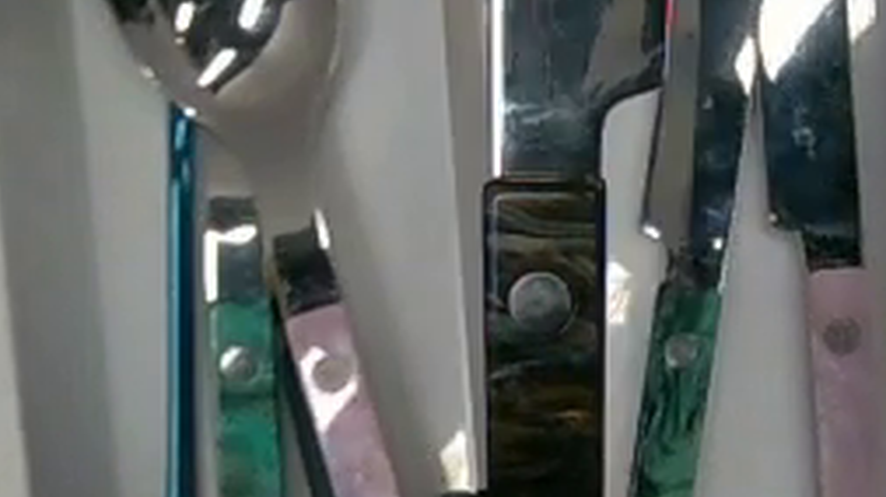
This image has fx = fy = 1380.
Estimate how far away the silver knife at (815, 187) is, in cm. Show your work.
Real span ≈ 1.7 cm
Endpoints: (767, 192), (857, 184)
Span in pixels = √((857 − 767)² + (192 − 184)²) = 90 px
Distance = focal length × real span ÷ span in pixels = 1380 × 1.7 ÷ 90 = 26.1 cm
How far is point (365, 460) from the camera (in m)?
0.246
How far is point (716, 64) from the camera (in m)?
0.251
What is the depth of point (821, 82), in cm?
24.9
